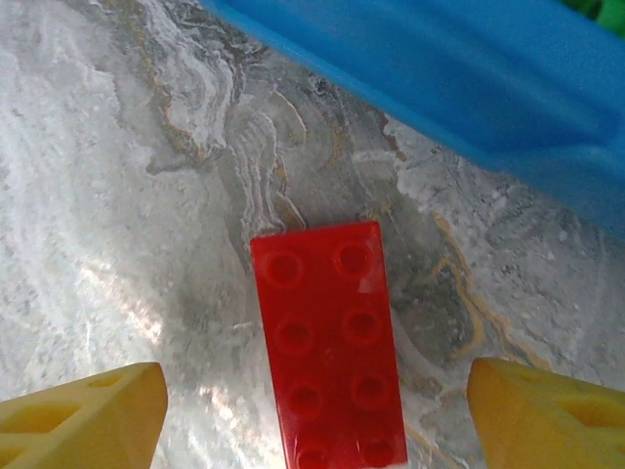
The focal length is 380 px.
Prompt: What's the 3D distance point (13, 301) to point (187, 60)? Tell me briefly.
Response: roughly 9 cm

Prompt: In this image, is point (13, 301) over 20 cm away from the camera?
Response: No

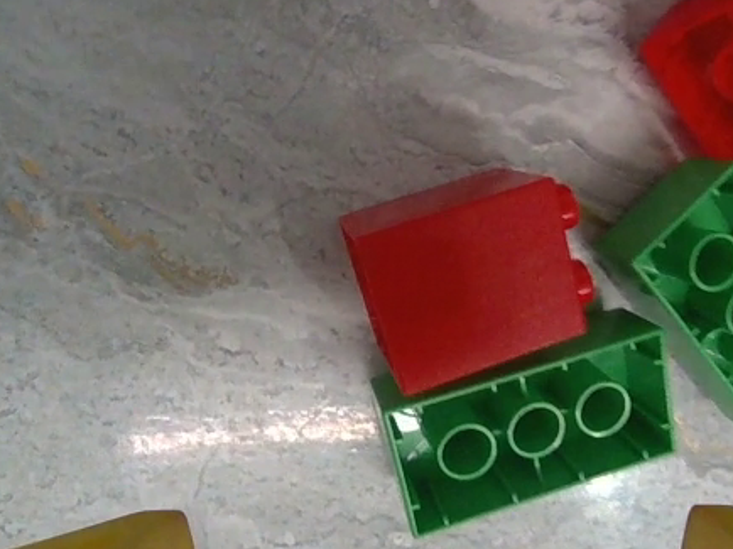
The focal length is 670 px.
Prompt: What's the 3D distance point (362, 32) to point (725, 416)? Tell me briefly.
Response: roughly 14 cm

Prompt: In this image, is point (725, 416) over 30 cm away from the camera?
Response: No

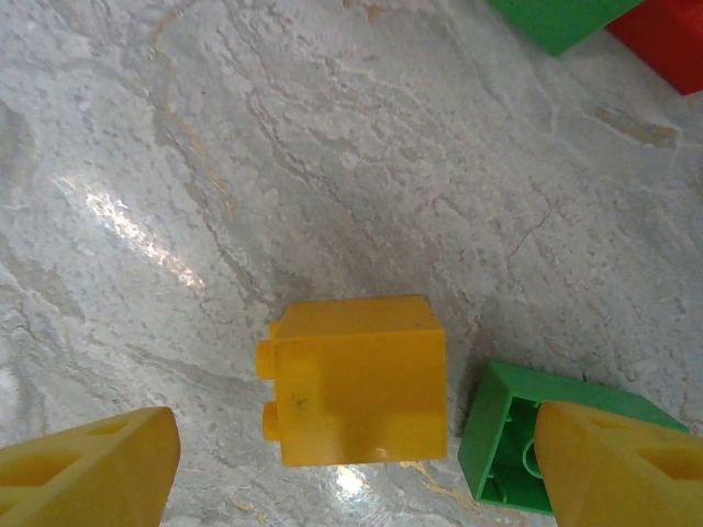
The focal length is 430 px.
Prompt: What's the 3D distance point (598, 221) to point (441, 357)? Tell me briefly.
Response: roughly 6 cm

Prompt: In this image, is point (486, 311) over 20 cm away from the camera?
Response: No

